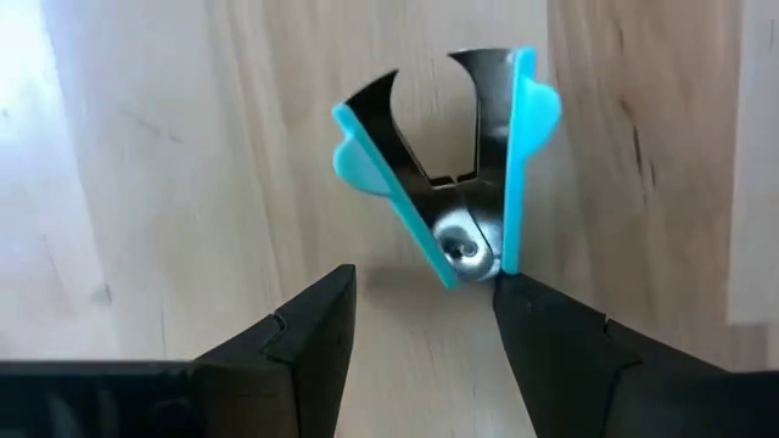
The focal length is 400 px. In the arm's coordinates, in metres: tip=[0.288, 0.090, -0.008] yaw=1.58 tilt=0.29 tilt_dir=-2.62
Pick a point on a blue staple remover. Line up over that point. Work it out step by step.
Blue staple remover: at (487, 201)
Going straight down, the gripper lands at: (428, 290)
Gap right in the picture ~ 0.013 m
Gap up in the picture ~ 0.026 m
Picture right, in the arm's axes = (cos(yaw), sin(yaw)) = (cos(1.58), sin(1.58)) = (-0.009, 1.000)
Picture up, in the arm's axes = (-sin(yaw), cos(yaw)) = (-1.000, -0.009)
Move = gap right * picture right + gap up * picture up = 0.013 * (-0.009, 1.000) + 0.026 * (-1.000, -0.009) = (-0.026, 0.013) m
Goal = tip + move = (0.288, 0.090) + (-0.026, 0.013) = (0.262, 0.103) m
Length of the move = sqrt((-0.026)**2 + 0.013**2) = 0.029 m
Lined up before moving (within 0.02 m)? 0.029 >= 0.02, so no
